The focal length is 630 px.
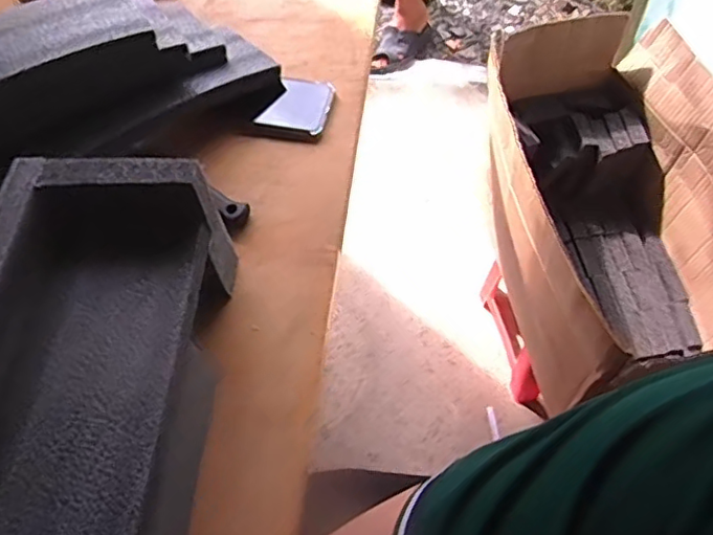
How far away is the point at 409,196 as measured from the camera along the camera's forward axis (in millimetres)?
1610

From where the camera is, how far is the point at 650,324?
0.96 m

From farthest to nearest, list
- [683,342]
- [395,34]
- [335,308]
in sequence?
[395,34] → [335,308] → [683,342]

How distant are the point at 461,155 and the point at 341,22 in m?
0.83

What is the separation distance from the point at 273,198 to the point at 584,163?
568 mm

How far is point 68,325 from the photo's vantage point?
520 millimetres

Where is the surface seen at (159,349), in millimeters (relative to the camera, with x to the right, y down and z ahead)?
(-151, 63, 501)

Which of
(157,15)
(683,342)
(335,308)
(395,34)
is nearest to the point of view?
(157,15)

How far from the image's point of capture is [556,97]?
3.250ft

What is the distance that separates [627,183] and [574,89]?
17.8cm

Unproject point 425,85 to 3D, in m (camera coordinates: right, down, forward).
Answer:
(0.201, -0.527, 1.793)

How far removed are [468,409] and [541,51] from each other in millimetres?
746

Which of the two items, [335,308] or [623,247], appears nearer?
[623,247]

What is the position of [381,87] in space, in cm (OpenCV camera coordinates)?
(7.4, -52.4, 181.2)

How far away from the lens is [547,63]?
96.2 cm

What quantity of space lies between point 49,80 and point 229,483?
44.7 cm

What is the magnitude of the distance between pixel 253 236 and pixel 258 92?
185 mm

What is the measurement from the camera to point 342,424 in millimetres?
1359

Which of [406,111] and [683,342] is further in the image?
[406,111]

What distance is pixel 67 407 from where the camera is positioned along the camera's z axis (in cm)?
48.2

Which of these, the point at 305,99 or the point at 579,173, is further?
the point at 579,173

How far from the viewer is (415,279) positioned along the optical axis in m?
1.60

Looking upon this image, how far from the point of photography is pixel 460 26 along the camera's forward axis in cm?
204.9
